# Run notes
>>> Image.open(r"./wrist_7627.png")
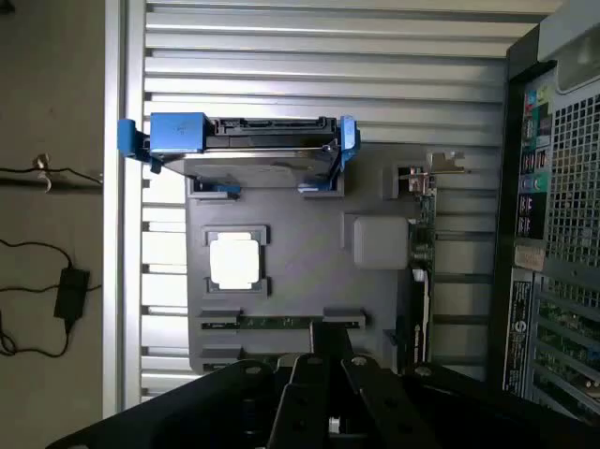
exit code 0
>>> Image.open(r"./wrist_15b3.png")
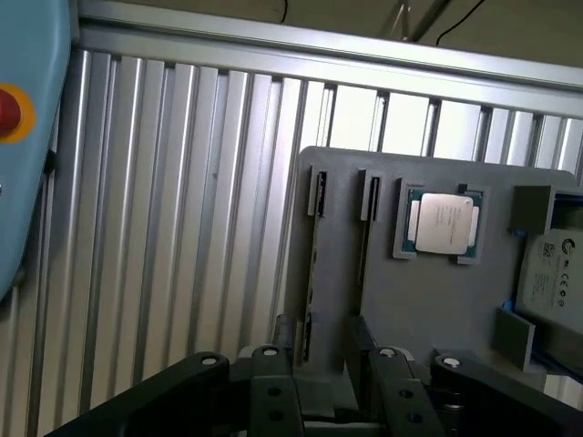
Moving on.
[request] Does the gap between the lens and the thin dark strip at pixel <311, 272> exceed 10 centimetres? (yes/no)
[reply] yes
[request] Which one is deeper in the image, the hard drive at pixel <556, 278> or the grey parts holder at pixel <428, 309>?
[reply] the grey parts holder
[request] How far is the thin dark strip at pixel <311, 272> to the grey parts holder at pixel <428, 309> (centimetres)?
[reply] 9.6 centimetres
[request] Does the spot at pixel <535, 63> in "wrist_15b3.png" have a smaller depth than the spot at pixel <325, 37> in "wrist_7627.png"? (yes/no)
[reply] yes
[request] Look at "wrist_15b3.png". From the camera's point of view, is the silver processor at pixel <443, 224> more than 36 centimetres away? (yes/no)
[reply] no
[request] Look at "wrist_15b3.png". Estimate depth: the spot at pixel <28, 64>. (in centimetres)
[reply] 22.0 centimetres
